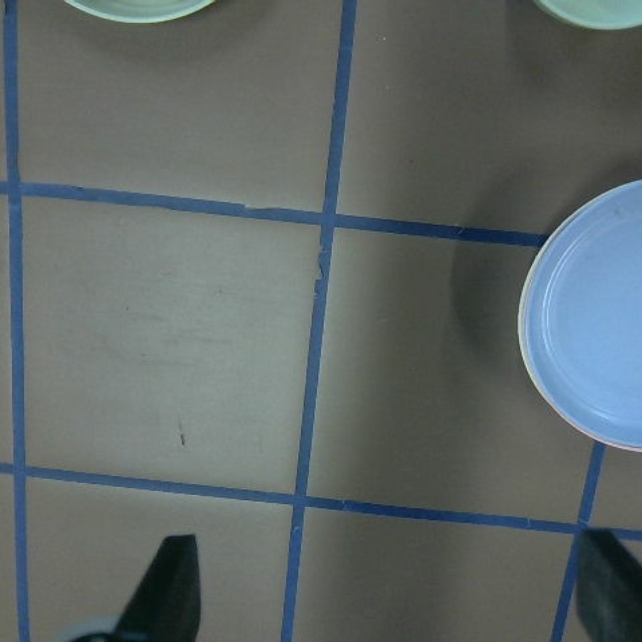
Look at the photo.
the blue plate @ (639,308) in-plane fingertip correction: Right by 22 cm; up by 4 cm.
camera depth of the blue plate @ (639,308): 48 cm.
